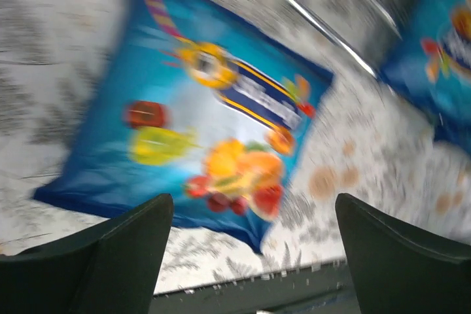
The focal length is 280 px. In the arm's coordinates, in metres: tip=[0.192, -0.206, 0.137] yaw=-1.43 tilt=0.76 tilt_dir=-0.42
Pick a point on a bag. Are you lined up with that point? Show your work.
Bag: at (203, 108)
Going straight down, the gripper lands at: (208, 159)
Offset right in the picture ≈ -0.003 m
Offset up in the picture ≈ 0.041 m
Picture right, in the arm's axes = (cos(yaw), sin(yaw)) = (cos(-1.43), sin(-1.43)) = (0.140, -0.990)
Picture up, in the arm's axes = (-sin(yaw), cos(yaw)) = (0.990, 0.140)
Move = offset right * picture right + offset up * picture up = -0.003 * (0.140, -0.990) + 0.041 * (0.990, 0.140) = (0.040, 0.009) m
New position = tip + move = (0.192, -0.206) + (0.040, 0.009) = (0.232, -0.197) m
Distance to move = sqrt(0.040^2 + 0.009^2) = 0.041 m
Lined up (within 0.02 m)? 0.041 >= 0.02, so no
